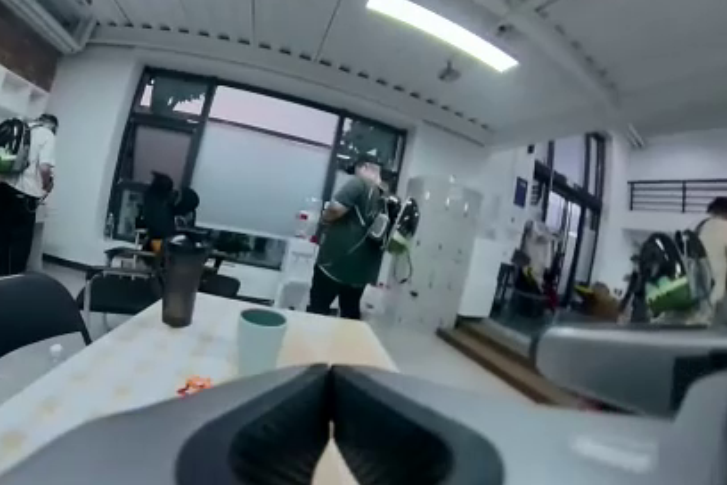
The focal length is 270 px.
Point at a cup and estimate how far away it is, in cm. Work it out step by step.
Position in the image: (262, 339)
Edge pixels: (237, 341), (282, 341)
Size in the image = 282 - 237 = 45 px
Real size ≈ 6.8 cm
Depth = focal length · real size / size in the image = 270 · 6.8 / 45 = 40.8 cm
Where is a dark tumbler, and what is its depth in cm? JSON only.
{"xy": [180, 282], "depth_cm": 53.1}
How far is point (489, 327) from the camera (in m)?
2.957
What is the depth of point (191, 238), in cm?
54.2
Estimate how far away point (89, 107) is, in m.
2.354
